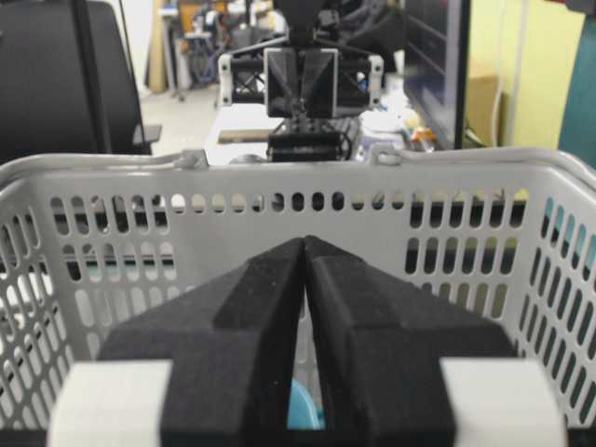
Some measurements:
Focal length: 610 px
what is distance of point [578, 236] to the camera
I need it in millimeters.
411 mm
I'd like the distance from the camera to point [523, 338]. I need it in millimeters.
460 mm
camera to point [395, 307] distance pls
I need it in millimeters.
94 mm
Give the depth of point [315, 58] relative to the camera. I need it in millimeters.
488 mm
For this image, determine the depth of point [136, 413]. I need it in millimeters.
73 mm
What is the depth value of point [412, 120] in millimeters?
1400 mm
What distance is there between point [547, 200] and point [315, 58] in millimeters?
209 mm
